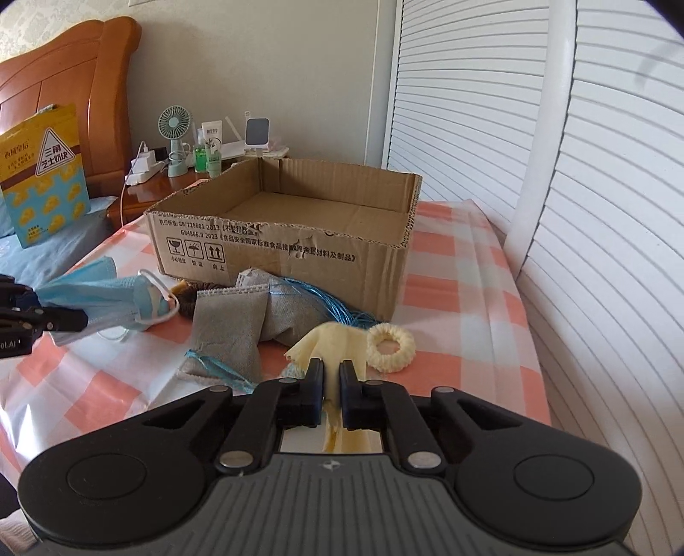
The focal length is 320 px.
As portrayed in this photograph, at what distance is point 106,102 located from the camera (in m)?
0.61

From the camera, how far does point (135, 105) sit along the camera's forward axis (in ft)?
2.57

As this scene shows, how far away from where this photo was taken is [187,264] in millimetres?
289

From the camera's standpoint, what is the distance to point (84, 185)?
2.005ft

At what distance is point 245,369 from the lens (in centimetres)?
20.8

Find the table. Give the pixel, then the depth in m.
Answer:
(462, 274), 0.336 m

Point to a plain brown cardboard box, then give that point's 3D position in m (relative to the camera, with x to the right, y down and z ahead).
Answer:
[299, 252], at (-0.026, -0.031, 0.247)

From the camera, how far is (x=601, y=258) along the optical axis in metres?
0.24

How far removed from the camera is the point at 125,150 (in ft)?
2.41

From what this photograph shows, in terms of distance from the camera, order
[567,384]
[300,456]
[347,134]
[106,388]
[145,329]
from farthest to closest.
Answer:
[347,134] → [567,384] → [145,329] → [106,388] → [300,456]

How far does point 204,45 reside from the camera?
0.72 metres

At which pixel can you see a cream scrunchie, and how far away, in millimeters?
(391, 347), 248 millimeters

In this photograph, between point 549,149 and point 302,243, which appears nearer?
point 302,243

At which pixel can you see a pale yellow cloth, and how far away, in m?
(338, 342), 0.153 m

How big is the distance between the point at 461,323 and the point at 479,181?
0.38 m

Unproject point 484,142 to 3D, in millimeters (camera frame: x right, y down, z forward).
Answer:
(271, -270, 484)

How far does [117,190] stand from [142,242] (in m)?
0.58

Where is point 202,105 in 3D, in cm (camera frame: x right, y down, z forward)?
(-42.9, -61.2, 85.2)

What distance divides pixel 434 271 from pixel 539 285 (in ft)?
0.51

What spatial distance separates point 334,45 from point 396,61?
0.20m

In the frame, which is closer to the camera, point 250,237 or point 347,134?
point 250,237
